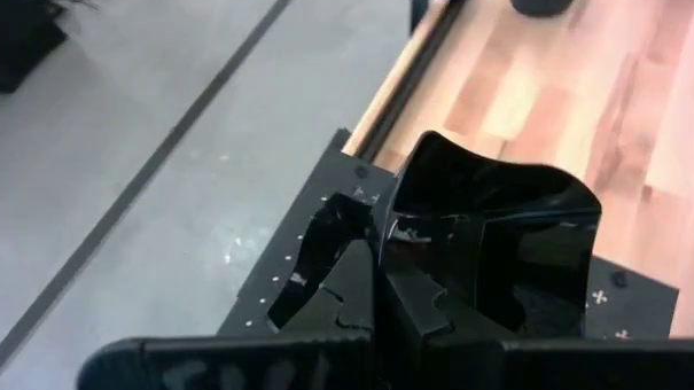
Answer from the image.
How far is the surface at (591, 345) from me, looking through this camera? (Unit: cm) 3.6 cm
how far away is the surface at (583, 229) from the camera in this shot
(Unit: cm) 12.2 cm
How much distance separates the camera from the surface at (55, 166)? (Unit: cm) 164.3 cm
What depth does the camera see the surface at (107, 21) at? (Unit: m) 2.055 m
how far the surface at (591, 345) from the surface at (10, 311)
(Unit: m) 1.898 m
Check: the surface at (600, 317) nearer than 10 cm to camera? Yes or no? No
